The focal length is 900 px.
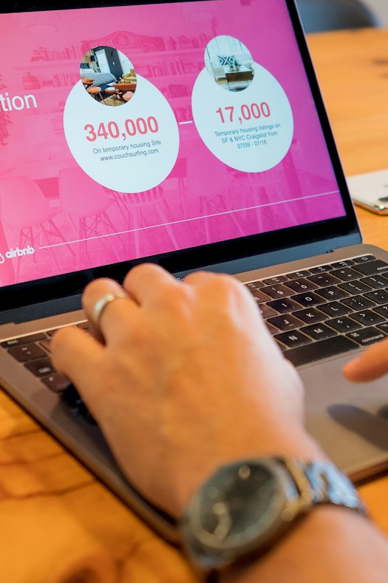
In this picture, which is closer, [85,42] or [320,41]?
[85,42]

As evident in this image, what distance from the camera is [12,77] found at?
0.65 m

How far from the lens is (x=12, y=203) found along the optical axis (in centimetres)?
64

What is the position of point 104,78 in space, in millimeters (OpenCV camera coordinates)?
(-70, -166, 687)

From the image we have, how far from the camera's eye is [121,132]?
2.27 feet

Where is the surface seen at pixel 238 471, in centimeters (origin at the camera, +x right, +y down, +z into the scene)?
(2, 8, 43)

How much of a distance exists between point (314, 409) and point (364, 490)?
58 millimetres

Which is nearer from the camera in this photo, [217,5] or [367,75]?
[217,5]

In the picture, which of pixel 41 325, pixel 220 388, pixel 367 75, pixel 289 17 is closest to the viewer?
pixel 220 388

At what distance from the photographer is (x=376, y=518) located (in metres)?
0.49

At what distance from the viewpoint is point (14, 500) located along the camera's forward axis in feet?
1.64

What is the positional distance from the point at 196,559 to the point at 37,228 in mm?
311

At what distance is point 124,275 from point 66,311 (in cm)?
6

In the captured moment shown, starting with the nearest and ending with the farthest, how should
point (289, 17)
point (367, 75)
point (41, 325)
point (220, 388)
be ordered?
point (220, 388), point (41, 325), point (289, 17), point (367, 75)

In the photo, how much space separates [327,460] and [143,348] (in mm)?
119

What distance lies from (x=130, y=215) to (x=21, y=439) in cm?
20

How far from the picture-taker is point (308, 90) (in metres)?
0.78

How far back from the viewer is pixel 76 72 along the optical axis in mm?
676

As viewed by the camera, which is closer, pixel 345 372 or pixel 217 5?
pixel 345 372

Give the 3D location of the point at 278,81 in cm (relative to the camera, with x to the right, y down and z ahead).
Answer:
(7, -18, 77)

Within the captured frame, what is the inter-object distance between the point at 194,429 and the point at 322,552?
89 millimetres

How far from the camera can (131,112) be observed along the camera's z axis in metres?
0.69

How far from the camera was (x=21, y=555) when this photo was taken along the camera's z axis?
0.46 m
